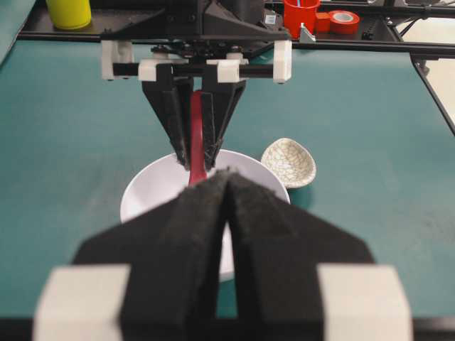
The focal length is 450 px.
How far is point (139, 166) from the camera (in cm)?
54.7
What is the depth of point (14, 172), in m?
0.531
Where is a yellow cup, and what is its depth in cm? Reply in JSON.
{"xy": [69, 12], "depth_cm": 78.6}
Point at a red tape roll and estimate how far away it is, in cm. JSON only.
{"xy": [345, 20], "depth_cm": 85.0}
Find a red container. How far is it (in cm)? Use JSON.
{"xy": [300, 15], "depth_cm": 80.5}
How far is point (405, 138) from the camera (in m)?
0.604
